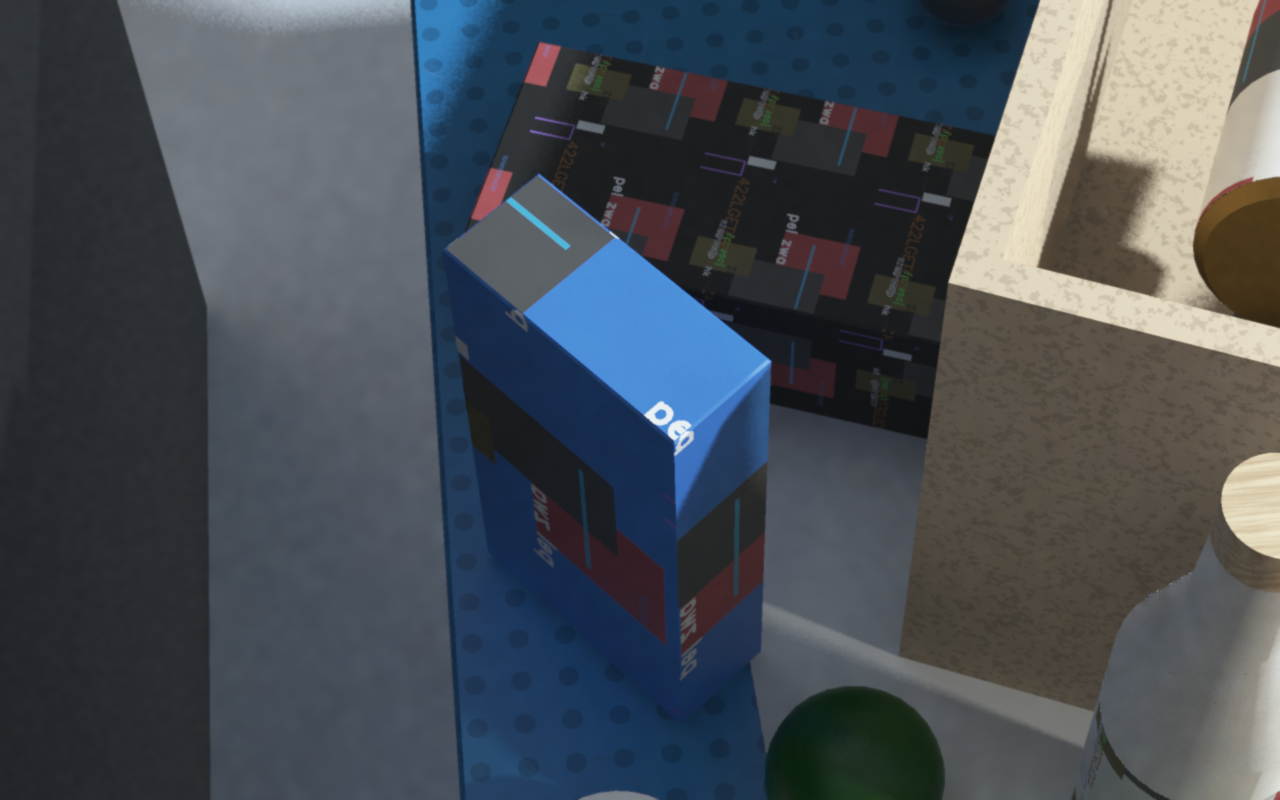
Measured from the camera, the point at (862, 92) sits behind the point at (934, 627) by 6.1 in.
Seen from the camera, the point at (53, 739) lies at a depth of 44.6 in.
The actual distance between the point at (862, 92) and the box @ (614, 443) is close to 12.1 in.
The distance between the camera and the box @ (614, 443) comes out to 29.2 in.
